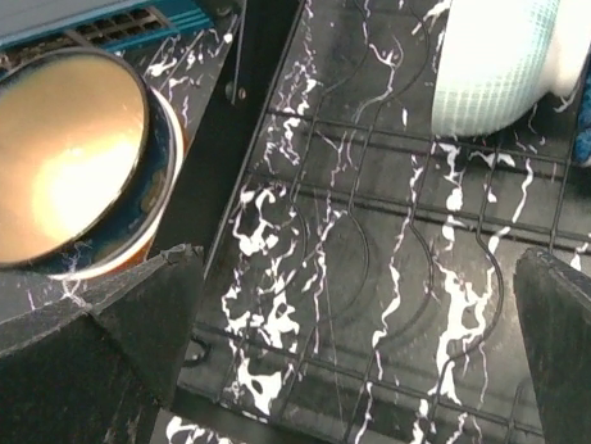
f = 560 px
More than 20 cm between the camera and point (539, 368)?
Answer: no
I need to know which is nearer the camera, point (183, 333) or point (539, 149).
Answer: point (183, 333)
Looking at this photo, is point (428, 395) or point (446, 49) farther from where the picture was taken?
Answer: point (428, 395)
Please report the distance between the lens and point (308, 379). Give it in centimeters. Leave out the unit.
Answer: 30.9
